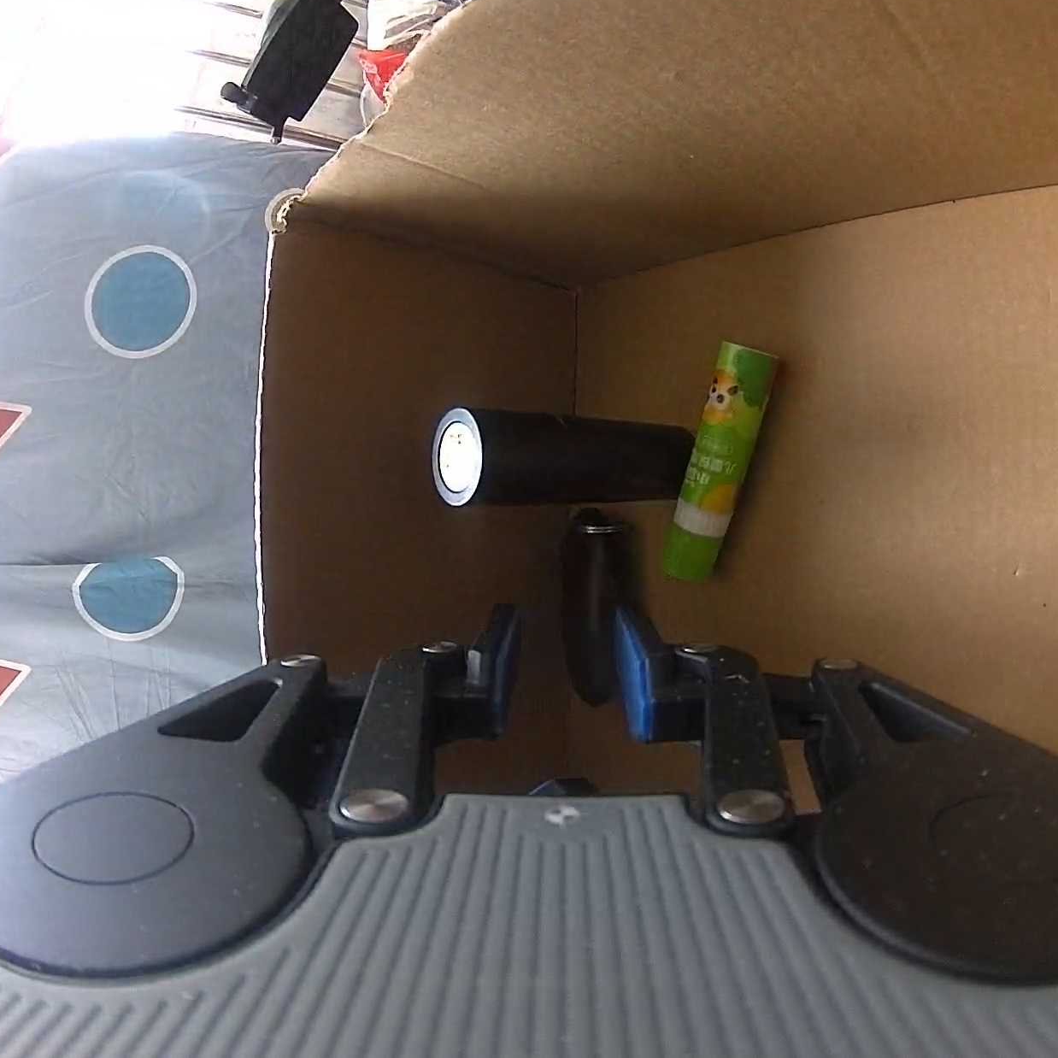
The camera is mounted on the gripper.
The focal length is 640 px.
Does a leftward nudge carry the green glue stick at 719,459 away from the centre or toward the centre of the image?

Toward the centre

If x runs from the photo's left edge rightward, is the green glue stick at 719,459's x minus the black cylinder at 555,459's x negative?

No

